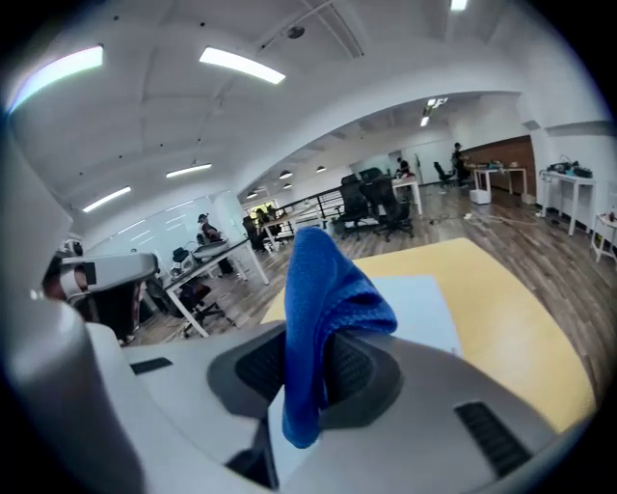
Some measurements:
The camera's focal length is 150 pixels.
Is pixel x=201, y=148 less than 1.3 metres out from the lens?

No.

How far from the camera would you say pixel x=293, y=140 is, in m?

Around 2.95 metres.

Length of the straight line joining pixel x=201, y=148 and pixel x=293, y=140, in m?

Around 2.75 metres.

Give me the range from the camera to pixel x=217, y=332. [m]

Around 1.44 metres.

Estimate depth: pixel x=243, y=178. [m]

Around 4.39 metres.

